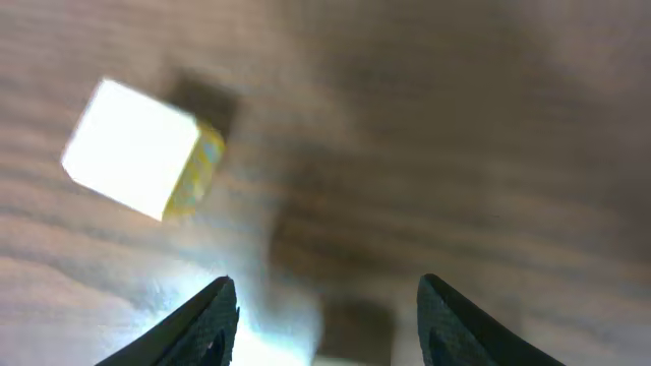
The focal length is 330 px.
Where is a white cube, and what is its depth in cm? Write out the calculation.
Position in the image: (129, 147)
Edge pixels: (107, 197), (152, 99)
Apparent span = sqrt((152 - 107)^2 + (197 - 99)^2) = 108 px
Physical span ≈ 3.3 cm
Distance from the camera = focal length * physical span / apparent span = 330 * 3.3 / 108 = 10.1 cm
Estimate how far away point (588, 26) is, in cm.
14.0
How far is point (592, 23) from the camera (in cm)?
14.0
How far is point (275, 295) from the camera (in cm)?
12.8
